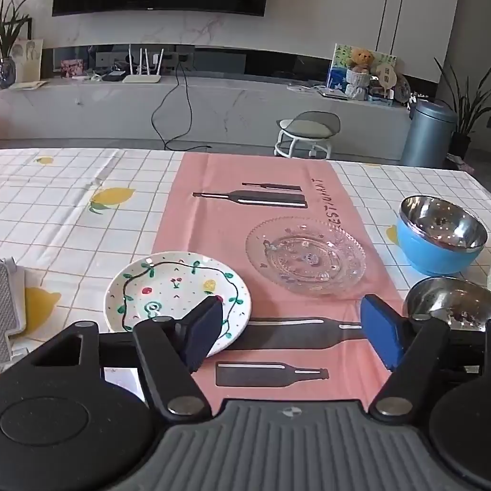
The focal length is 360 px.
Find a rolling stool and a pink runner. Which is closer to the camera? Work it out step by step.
Rolling stool: at (312, 129), depth ≈ 157.8 cm
Pink runner: at (214, 227), depth ≈ 47.4 cm
Depths: 47.4 < 157.8
Closer: pink runner
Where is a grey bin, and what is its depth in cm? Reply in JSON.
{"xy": [433, 122], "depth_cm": 170.1}
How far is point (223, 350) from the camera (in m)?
0.309
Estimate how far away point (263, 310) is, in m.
0.362
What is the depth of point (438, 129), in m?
1.710
